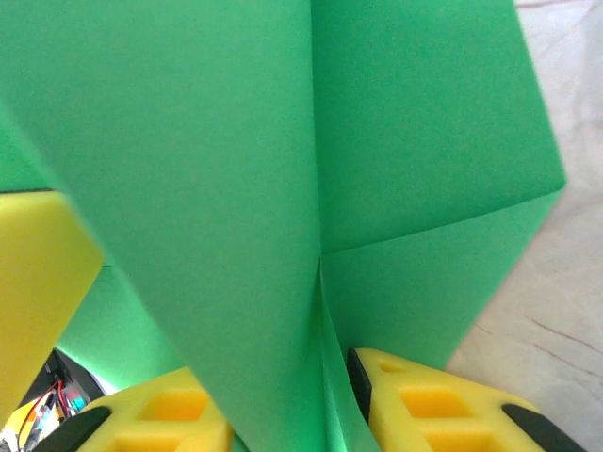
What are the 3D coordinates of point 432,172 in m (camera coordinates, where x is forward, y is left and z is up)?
(0.065, -0.024, 0.010)

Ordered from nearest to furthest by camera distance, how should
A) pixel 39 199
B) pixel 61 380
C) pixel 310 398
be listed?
1. pixel 39 199
2. pixel 310 398
3. pixel 61 380

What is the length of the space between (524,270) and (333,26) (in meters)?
0.054

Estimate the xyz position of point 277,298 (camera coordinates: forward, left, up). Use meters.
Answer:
(0.066, 0.003, -0.012)

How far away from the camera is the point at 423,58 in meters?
0.060

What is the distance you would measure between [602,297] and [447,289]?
0.075 feet

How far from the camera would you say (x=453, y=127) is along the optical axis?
61 millimetres

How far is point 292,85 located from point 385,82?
1.7 centimetres

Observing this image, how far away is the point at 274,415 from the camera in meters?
0.070

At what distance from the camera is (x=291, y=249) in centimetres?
7.0

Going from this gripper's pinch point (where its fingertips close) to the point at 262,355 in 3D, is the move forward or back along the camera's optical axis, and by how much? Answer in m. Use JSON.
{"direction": "back", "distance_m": 0.030}

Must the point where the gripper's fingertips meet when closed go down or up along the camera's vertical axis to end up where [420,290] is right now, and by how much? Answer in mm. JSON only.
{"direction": "up", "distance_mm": 23}

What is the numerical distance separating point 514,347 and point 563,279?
16 mm

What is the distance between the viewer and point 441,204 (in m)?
0.066

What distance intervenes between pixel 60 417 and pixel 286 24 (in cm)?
44.7

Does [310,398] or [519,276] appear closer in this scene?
[519,276]

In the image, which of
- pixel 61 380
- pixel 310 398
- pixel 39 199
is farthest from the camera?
pixel 61 380

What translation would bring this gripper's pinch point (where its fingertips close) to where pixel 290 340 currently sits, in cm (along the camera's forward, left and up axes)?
(-2.2, 0.3, 1.3)

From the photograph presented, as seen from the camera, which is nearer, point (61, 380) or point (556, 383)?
point (556, 383)

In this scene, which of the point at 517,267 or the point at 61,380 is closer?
the point at 517,267

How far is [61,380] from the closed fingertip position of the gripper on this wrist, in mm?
361

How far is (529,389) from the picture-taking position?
6.6 cm

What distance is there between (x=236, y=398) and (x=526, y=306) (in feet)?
0.167

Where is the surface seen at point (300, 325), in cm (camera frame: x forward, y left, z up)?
(7.4, -0.1, -2.0)

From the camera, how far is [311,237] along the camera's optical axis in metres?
0.078

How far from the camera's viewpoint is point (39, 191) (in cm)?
6.5

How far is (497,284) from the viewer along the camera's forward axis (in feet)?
0.210
